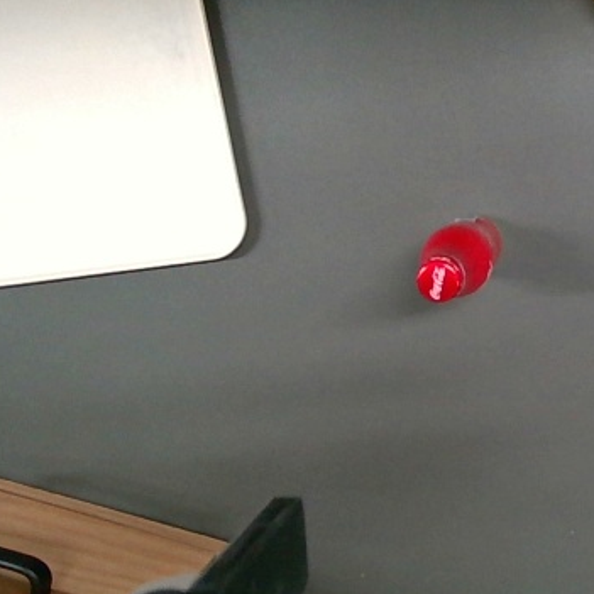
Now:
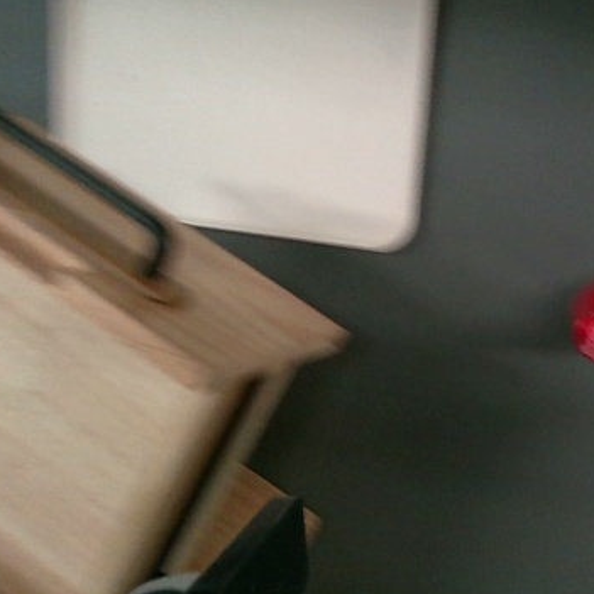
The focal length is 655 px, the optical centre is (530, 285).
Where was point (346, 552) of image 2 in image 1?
hidden
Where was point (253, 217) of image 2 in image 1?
[69, 261]
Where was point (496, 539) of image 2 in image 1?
[419, 513]
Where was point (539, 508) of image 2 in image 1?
[452, 471]
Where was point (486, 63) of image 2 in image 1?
[274, 40]
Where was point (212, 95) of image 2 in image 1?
out of view
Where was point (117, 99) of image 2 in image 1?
out of view
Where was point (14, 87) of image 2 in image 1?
out of view
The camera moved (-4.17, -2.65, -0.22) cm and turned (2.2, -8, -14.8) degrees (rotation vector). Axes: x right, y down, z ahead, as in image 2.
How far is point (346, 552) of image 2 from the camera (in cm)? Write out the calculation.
Same point in image 1: hidden, so can't triangulate
Estimated depth: about 65.3 cm
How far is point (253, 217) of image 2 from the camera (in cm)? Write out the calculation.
Same point in image 1: (69, 261)
Lens distortion: too large to triangulate
Estimated depth: about 62.8 cm
